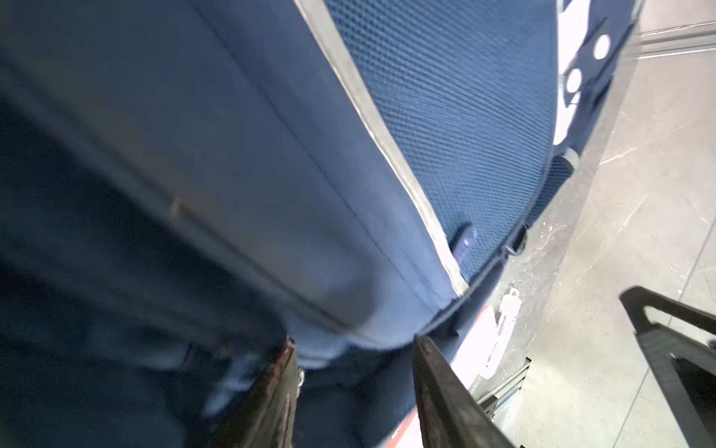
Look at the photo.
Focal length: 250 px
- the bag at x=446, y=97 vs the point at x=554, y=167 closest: the bag at x=446, y=97
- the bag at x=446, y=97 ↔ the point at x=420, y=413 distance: 4 inches
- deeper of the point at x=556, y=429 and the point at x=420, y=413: the point at x=556, y=429
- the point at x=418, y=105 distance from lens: 3 inches
